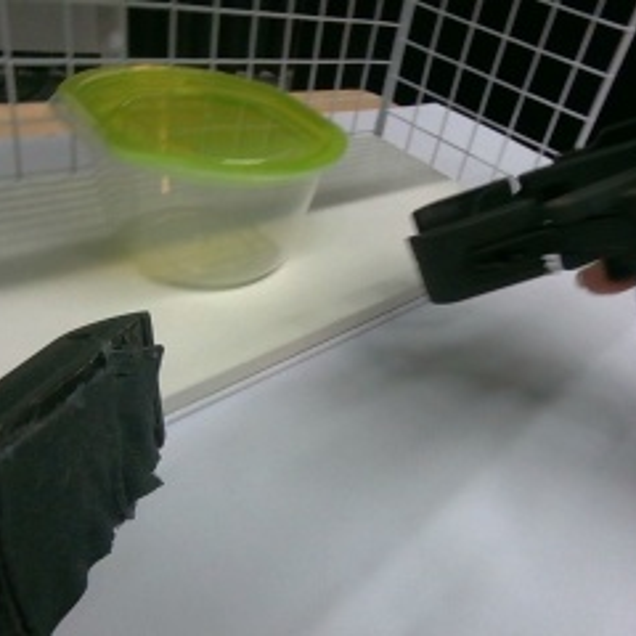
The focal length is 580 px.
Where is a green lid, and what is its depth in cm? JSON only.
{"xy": [194, 123], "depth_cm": 25.8}
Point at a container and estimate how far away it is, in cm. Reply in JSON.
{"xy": [178, 202], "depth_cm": 20.5}
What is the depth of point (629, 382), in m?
0.294
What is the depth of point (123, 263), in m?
0.239
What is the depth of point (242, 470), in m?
0.192
